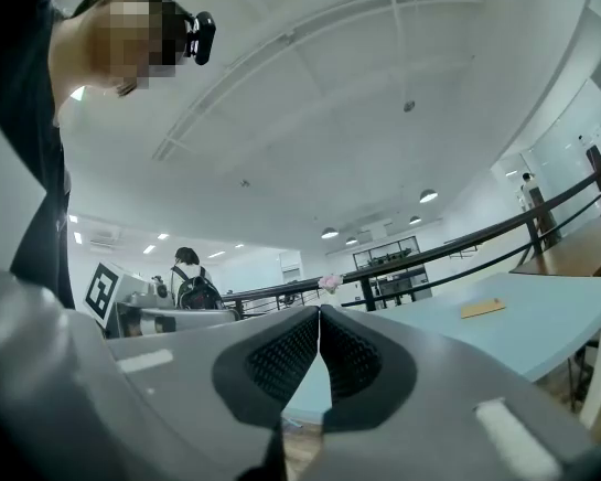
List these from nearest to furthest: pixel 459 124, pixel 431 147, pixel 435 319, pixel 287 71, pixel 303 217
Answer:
pixel 435 319 → pixel 287 71 → pixel 459 124 → pixel 431 147 → pixel 303 217

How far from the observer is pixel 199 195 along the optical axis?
3.43 metres

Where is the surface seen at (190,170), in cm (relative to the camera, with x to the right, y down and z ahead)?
(-230.1, -138.2, 299.5)

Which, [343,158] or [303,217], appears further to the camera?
[303,217]

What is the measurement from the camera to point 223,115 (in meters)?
2.17

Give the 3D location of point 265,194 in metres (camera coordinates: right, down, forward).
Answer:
(-0.941, -1.189, 4.281)

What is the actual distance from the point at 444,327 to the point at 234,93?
3232mm

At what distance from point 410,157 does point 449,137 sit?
1185 millimetres

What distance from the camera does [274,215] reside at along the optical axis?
197.05 inches

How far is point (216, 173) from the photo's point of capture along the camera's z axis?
329.1 cm

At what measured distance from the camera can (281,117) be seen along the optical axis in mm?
2424

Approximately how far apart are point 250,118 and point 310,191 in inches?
100.63

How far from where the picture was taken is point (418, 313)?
2.274ft

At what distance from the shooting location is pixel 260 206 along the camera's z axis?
453.4cm

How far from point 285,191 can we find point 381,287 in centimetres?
714.2

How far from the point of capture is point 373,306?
117.5 cm

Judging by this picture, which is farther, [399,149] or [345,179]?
[345,179]

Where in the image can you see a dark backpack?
(195, 286)
